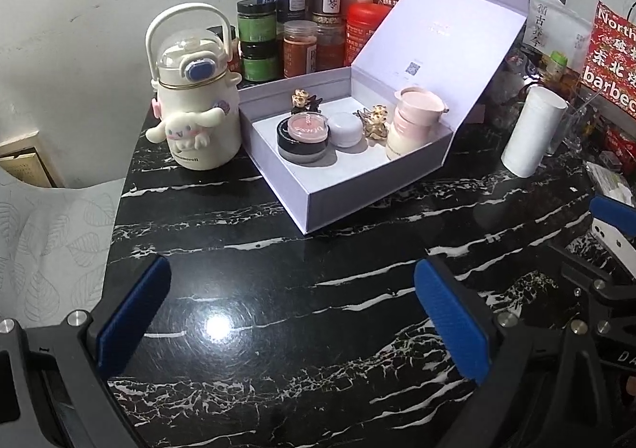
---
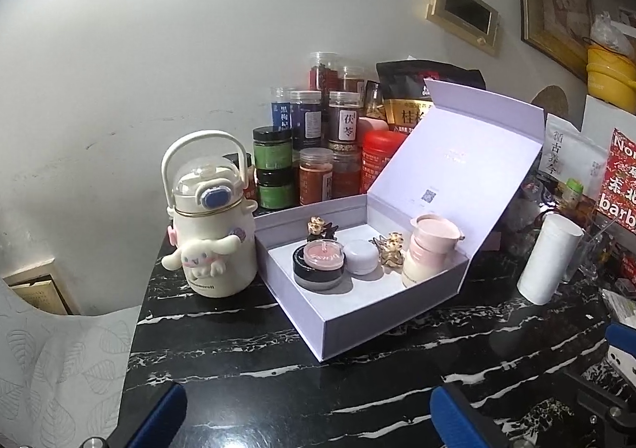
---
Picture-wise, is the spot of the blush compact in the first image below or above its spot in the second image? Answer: above
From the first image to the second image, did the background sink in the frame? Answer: yes
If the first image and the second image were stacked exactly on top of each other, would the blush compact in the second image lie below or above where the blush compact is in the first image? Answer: below
